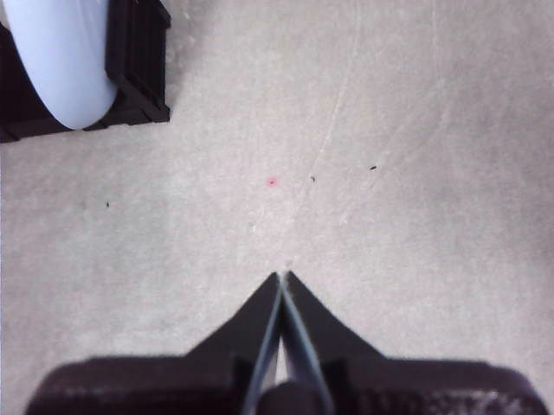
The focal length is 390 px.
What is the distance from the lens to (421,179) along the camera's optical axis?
0.33m

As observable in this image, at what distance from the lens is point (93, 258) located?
1.208ft

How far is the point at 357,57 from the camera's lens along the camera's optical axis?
0.37 m

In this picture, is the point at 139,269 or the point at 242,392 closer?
the point at 242,392

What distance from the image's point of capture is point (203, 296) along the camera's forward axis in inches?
13.55

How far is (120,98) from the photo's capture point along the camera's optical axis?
0.36 meters

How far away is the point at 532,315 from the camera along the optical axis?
299 millimetres

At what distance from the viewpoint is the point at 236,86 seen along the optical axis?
0.38 meters

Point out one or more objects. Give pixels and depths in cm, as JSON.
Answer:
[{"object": "plate", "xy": [61, 60], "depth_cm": 25.9}]

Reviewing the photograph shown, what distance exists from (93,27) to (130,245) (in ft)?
0.61

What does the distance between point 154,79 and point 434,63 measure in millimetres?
260

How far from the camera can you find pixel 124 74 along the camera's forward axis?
0.31 meters

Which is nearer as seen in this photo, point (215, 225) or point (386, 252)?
point (386, 252)

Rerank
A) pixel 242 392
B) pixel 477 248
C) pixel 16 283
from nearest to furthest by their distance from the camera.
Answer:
1. pixel 242 392
2. pixel 477 248
3. pixel 16 283

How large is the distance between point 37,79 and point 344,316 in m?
0.28

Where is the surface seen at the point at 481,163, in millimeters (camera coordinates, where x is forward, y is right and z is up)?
(329, 166, 36)

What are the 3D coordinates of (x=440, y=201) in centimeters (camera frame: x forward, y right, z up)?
(32.8, 13.1, 0.4)

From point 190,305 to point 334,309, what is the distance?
0.13m
